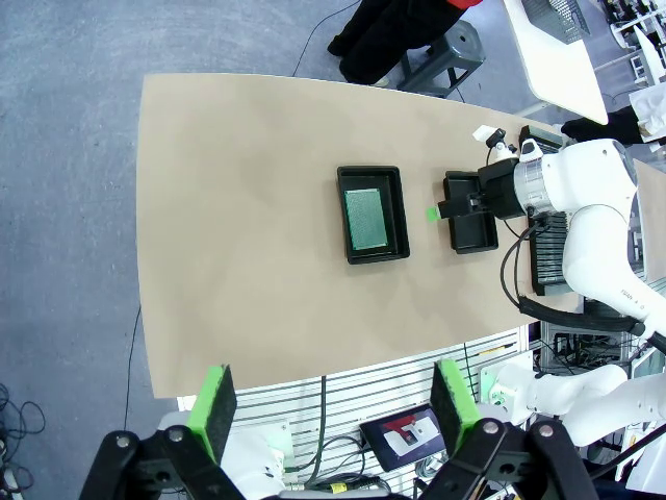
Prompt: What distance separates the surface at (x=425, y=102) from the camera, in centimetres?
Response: roughly 83.1 cm

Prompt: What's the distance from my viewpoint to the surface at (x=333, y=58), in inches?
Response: roughly 67.9 in

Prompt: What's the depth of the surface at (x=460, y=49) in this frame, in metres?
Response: roughly 1.519 m

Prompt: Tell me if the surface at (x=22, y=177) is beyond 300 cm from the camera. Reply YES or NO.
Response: NO

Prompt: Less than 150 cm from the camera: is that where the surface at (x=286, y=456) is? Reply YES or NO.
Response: YES

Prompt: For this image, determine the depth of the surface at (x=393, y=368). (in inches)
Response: roughly 35.7 in

